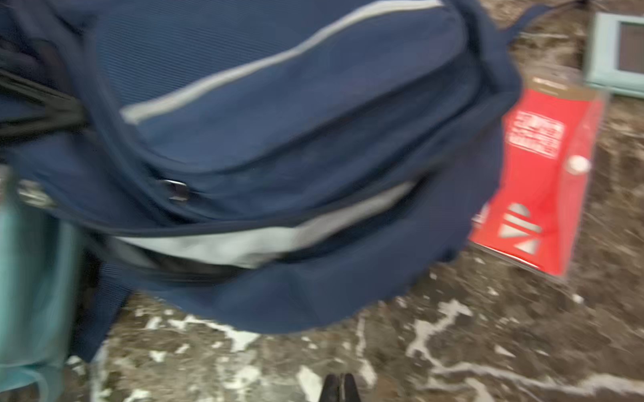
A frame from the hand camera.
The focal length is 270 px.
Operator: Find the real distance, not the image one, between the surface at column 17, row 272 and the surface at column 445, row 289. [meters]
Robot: approximately 0.287 m
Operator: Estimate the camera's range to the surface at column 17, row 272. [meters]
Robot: approximately 0.185 m
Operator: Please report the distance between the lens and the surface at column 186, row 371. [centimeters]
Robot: approximately 19.5 cm
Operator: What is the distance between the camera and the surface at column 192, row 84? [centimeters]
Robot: approximately 13.2 cm
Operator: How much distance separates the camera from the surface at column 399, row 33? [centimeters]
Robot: approximately 13.3 cm
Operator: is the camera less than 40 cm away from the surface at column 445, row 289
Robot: yes
